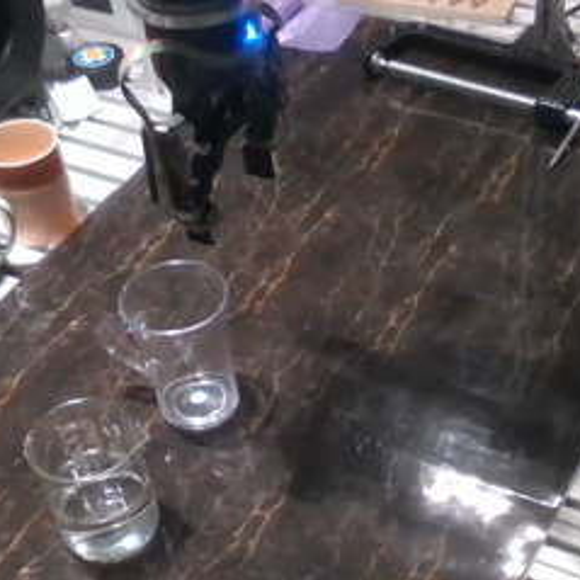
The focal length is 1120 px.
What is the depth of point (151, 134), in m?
0.726
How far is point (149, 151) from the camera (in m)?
0.735
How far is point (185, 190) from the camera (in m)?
0.752
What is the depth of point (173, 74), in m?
0.722
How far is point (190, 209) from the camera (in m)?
0.778
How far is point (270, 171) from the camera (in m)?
0.855
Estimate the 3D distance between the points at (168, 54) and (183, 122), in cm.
4.5
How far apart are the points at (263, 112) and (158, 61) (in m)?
0.100
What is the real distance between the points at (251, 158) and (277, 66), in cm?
7.6
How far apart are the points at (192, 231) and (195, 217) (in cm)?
1.3
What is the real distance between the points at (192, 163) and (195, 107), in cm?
4.2
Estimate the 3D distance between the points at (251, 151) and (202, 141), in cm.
9.3
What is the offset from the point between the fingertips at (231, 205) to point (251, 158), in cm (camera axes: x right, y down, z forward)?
1.3, -3.9, 1.8
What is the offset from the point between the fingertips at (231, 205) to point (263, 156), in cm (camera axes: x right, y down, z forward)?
2.3, -3.9, 1.0
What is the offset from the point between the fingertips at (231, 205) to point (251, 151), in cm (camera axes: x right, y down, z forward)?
1.3, -4.3, 1.3
